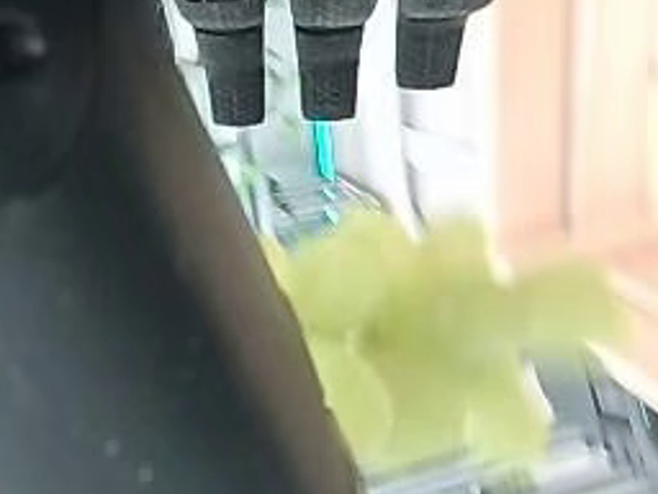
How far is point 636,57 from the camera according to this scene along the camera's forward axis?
0.561 meters

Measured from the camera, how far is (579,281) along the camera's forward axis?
170mm

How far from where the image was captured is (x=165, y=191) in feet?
0.203

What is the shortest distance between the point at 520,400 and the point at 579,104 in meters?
0.449

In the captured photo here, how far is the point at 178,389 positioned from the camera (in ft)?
0.220

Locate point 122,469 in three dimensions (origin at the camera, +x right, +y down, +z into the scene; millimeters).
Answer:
(-19, 20, 68)

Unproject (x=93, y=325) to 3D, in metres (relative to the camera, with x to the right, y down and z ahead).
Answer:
(-0.019, 0.006, 0.059)

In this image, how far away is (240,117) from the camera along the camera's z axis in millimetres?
161

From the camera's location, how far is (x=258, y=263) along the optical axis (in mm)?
74

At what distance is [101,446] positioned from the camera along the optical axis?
66 millimetres

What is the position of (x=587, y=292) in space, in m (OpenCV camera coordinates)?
(0.053, 0.009, 0.171)

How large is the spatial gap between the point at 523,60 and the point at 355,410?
444 mm

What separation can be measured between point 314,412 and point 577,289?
0.102 m

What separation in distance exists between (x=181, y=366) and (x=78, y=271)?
0.014m

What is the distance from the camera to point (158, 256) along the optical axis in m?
0.062

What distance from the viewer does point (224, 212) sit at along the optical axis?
0.231 ft
